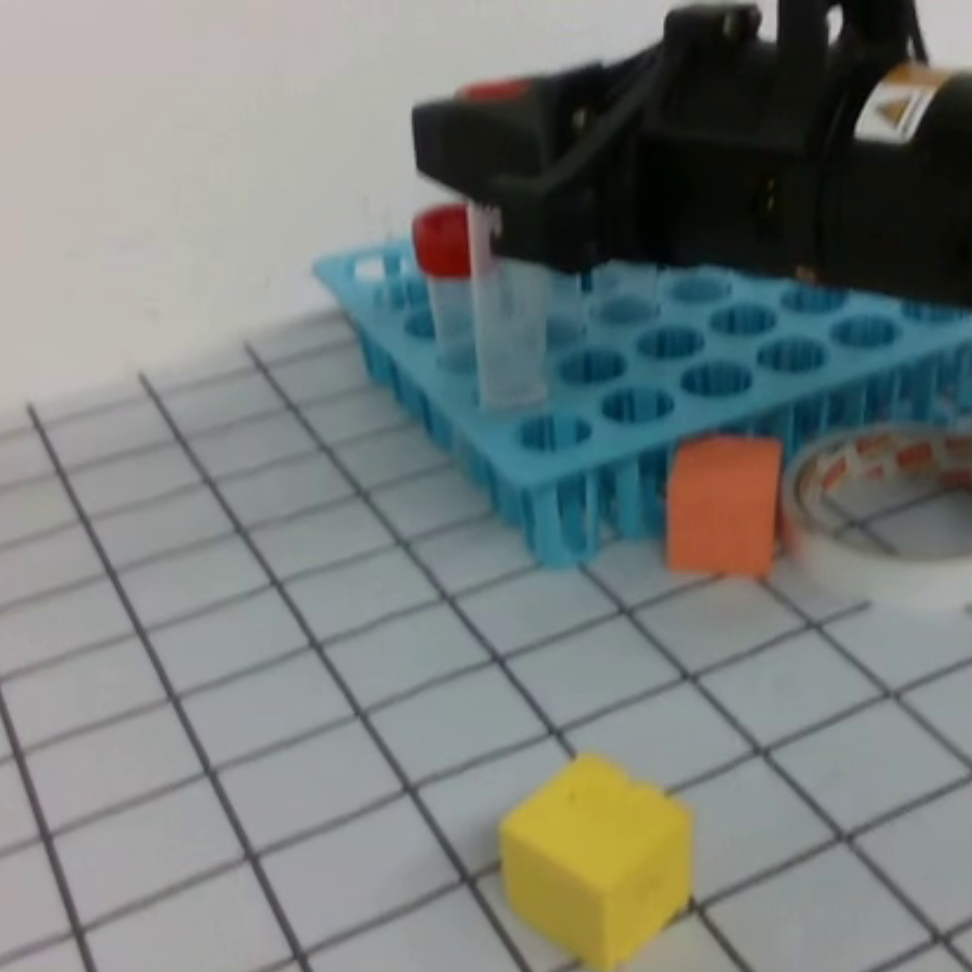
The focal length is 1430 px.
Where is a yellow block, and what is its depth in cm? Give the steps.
Position in the image: (598, 841)
Opposite edges: (531, 926), (663, 794)
Size in the image = sqrt((663 - 531)**2 + (926 - 794)**2) = 187 px
Real size ~ 4.9 cm
Distance from the camera = focal length * real size / size in the image = 1430 * 4.9 / 187 = 37.5 cm
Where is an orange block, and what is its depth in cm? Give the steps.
Position in the image: (723, 476)
Opposite edges: (717, 573), (727, 435)
Size in the image = sqrt((727 - 717)**2 + (573 - 435)**2) = 138 px
Real size ~ 4.8 cm
Distance from the camera = focal length * real size / size in the image = 1430 * 4.8 / 138 = 49.7 cm
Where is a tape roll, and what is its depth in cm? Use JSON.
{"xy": [839, 460], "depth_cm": 53.5}
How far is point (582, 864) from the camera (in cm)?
34.3
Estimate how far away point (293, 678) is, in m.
0.460
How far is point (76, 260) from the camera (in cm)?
60.0
